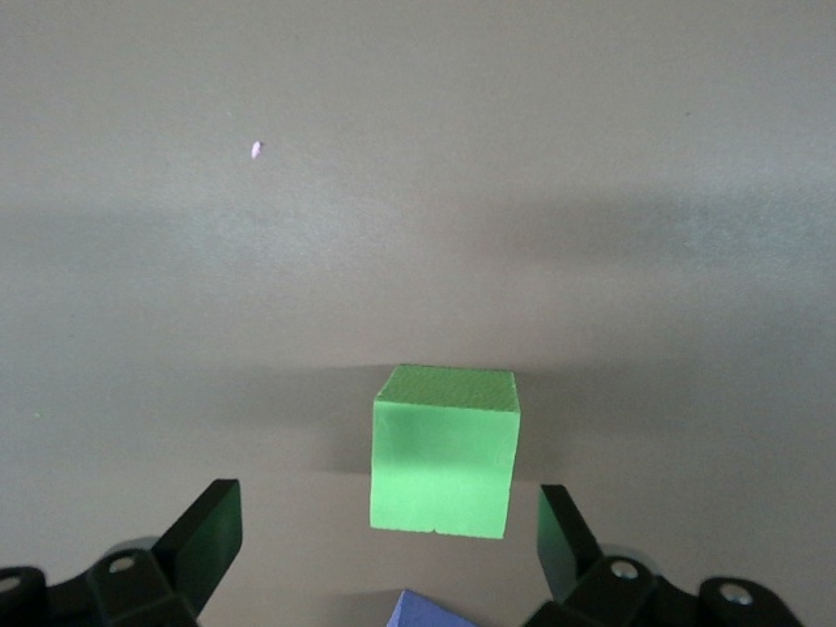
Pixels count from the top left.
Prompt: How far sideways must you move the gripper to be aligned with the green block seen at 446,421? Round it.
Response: right 2 cm

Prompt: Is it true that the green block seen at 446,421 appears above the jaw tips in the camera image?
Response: yes

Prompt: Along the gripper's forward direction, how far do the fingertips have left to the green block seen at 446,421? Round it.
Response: roughly 5 cm

